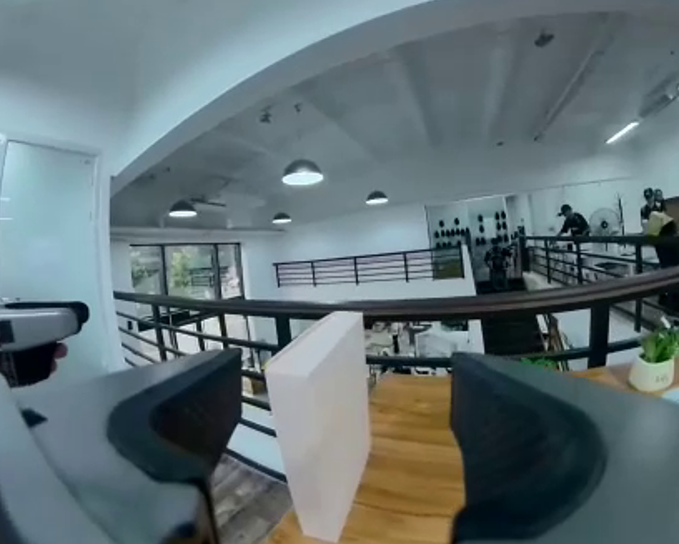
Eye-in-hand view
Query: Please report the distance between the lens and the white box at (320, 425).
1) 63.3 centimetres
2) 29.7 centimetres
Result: 2)
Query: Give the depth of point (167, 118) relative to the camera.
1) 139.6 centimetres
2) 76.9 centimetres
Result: 1)
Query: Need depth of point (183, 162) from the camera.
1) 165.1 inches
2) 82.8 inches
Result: 1)
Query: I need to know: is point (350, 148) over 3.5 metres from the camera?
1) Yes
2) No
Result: 1)
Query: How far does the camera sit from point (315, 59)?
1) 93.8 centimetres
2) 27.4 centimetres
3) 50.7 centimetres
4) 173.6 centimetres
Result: 1)
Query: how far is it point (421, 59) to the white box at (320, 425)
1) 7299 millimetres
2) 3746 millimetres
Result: 2)
